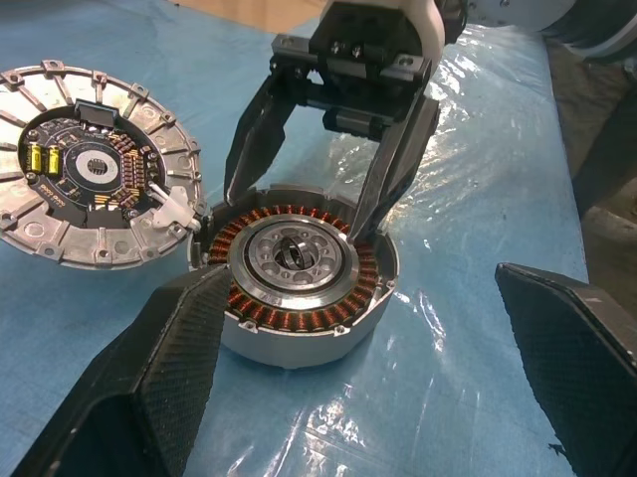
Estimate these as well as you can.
Taking depth into account, what's the distance between the motor housing @ <290, 350> and the point at <378, 461>, in m? Tell me briefly. That's roughly 0.052 m.
what is distance of the motor housing @ <290, 350> to the camera
Measure in m. Tell me briefly. The depth is 0.146 m.
For this image, determine the depth of the point at <378, 461>. Measure in m. Tell me briefly. It's about 0.142 m away.
Figure out the depth difference between the point at <526, 163> and the closer point at <491, 211>
Measure in m. Tell me briefly. by 0.060 m
Depth check: which is nearer the camera, the point at <254, 345> or the point at <179, 160>? Tell me briefly. Going with the point at <254, 345>.
i need the depth for the point at <66, 136>
Measure in m. Tell me briefly. Somewhere near 0.157 m.
